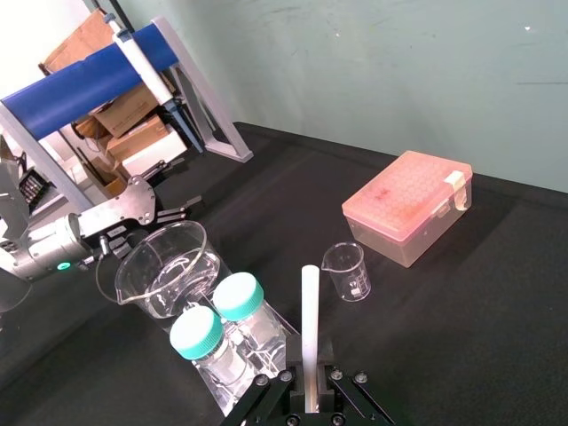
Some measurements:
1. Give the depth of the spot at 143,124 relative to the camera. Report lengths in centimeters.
The distance between the lens and the spot at 143,124 is 179.1 centimeters.
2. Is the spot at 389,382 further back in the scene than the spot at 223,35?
no
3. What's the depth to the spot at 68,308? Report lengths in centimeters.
From where the picture was taken, the spot at 68,308 is about 53.1 centimeters away.
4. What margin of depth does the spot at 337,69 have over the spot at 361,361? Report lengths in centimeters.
The difference in camera distance, the spot at 337,69 minus the spot at 361,361, is 59.0 centimeters.
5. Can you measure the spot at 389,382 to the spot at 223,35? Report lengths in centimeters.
The spot at 223,35 lies at a distance from the spot at 389,382 of about 123.8 centimeters.
